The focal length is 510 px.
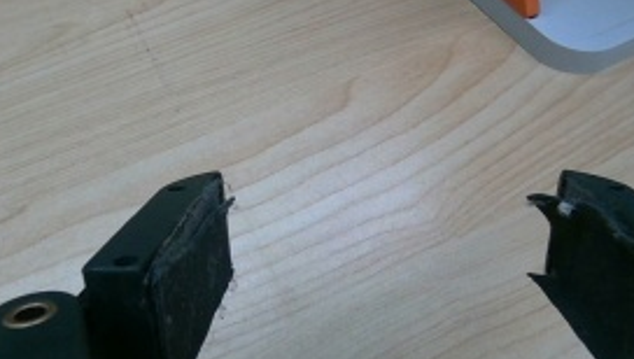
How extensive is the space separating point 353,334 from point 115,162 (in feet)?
0.371

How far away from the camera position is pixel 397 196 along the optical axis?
7.21 inches

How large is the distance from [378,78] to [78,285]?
14.0 centimetres

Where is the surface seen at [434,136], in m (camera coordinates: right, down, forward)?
(0.047, -0.017, 0.199)

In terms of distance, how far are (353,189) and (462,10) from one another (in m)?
0.117

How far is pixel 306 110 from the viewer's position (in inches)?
8.29

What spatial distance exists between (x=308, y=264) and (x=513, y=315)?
0.069 meters

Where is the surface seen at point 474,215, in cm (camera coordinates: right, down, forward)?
(5.6, 1.3, 17.7)

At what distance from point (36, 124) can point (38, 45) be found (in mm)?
50

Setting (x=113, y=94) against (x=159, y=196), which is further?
(x=113, y=94)

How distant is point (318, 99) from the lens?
214 millimetres

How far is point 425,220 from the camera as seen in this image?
0.177m

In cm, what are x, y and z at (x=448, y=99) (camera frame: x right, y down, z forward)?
(5.5, -3.3, 21.1)

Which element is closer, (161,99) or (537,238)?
(537,238)

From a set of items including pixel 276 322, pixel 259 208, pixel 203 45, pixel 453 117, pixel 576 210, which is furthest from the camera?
pixel 203 45

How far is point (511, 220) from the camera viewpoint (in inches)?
6.87

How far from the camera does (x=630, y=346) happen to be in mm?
77

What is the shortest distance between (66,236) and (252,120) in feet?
0.264

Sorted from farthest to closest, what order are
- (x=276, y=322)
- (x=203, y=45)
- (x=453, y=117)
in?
(x=203, y=45) → (x=453, y=117) → (x=276, y=322)

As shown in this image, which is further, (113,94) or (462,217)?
(113,94)

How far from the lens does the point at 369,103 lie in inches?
8.32

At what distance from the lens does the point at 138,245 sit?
79 mm

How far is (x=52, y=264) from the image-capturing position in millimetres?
175
